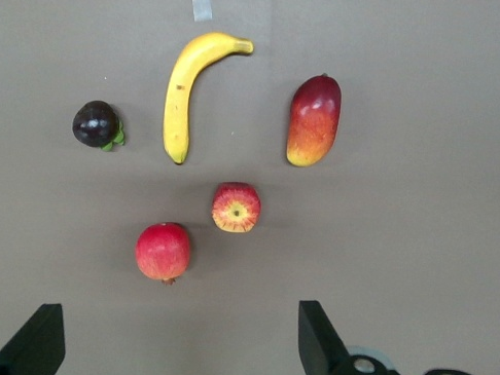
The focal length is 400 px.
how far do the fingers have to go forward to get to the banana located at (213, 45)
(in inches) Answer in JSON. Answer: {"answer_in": 14.3}
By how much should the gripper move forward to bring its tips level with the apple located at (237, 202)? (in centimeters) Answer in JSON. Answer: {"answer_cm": 35.6}
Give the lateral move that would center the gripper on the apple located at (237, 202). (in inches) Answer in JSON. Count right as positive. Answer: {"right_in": 1.8}
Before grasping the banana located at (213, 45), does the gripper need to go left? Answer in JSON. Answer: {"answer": false}
